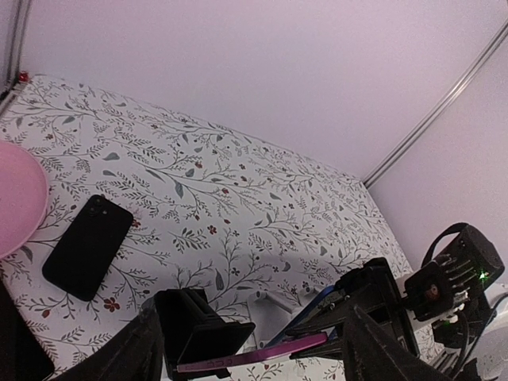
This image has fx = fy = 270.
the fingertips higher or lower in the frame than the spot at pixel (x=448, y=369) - higher
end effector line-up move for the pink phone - 21mm to the right, 67mm down
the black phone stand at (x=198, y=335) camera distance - 212mm
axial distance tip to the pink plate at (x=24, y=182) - 186mm
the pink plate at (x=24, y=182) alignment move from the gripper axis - 305mm to the left, 25mm down
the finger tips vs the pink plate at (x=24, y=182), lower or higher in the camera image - lower
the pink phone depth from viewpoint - 146mm
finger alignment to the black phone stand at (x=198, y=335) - 47mm to the left, 123mm down
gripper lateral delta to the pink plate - 305mm to the left
